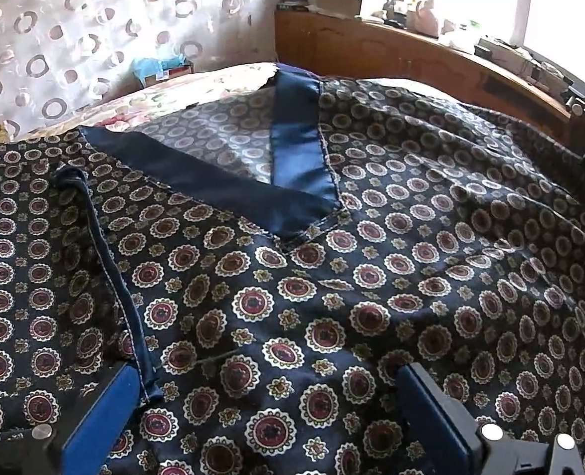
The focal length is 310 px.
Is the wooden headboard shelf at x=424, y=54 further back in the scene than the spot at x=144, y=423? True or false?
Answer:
True.
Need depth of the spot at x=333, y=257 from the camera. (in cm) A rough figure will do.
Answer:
14 centimeters.
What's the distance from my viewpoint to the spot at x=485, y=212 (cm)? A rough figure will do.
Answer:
17 centimeters.
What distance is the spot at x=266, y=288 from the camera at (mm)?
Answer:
123 millimeters.
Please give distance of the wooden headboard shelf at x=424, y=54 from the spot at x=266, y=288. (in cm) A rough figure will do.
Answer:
154 centimeters.
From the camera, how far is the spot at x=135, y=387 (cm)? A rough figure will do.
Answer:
9 centimeters.
